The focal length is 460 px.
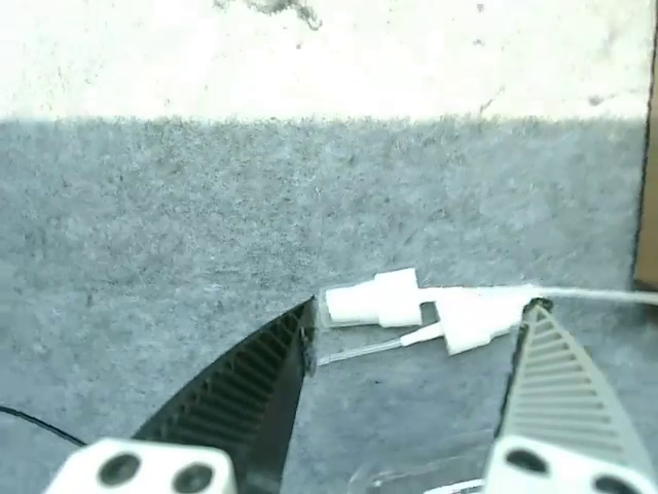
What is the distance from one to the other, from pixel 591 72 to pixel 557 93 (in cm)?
1.4

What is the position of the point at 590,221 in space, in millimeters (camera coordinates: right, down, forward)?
(106, -10, 188)

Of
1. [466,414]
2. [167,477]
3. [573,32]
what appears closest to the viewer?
[167,477]

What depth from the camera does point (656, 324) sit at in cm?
19.2

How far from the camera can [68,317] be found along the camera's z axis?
0.219 m

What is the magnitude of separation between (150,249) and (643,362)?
0.218 m

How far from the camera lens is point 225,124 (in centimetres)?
19.6

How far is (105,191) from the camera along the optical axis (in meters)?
0.207

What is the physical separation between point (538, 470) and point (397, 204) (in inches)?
5.22

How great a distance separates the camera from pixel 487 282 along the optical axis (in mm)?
196

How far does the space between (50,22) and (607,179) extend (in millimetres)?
238

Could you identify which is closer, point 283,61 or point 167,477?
point 167,477

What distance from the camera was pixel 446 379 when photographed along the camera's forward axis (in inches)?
8.06

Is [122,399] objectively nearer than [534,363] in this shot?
No

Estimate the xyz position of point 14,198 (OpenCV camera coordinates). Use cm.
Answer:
(-14.3, -2.2, 21.2)

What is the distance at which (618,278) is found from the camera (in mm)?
190

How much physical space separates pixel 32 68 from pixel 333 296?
0.536 ft

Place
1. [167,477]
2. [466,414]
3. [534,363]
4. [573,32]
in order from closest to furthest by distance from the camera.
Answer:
1. [167,477]
2. [534,363]
3. [573,32]
4. [466,414]

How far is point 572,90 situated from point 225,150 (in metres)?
0.140

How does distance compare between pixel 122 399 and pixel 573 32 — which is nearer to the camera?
pixel 573 32

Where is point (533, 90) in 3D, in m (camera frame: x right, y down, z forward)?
(0.080, -0.060, 0.181)

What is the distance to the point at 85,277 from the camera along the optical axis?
214mm

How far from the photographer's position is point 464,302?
0.196 metres
